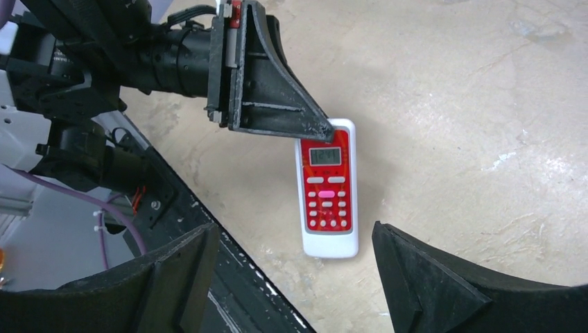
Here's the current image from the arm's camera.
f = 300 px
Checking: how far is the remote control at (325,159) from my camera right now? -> Maybe 262 millimetres.
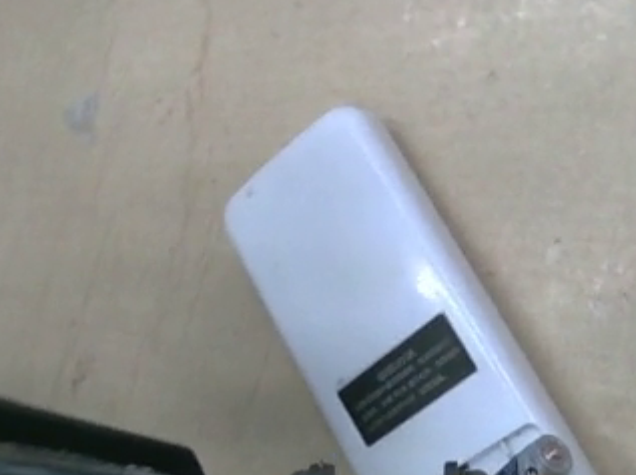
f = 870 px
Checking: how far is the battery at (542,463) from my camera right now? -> Maybe 205 millimetres.
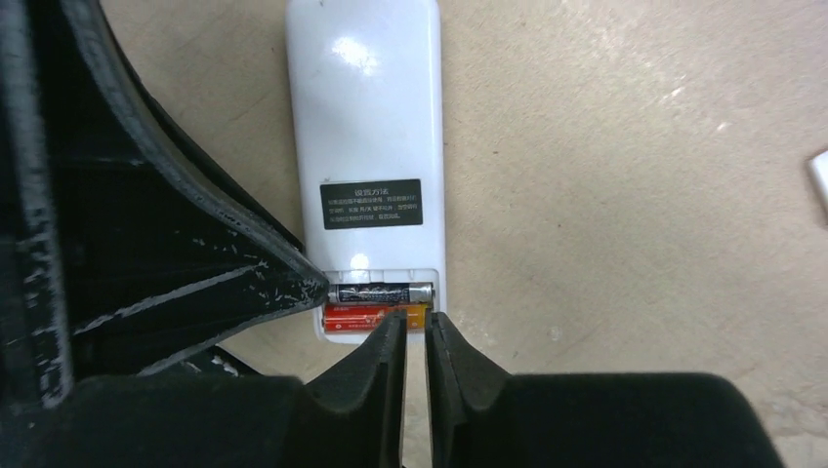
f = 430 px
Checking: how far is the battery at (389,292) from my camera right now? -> Maybe 168 millimetres.
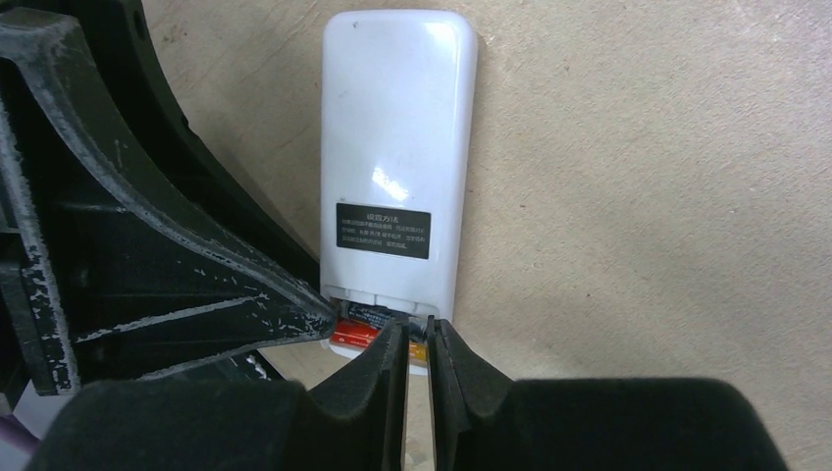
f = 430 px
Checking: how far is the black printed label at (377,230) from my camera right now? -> Maybe 155 millimetres.
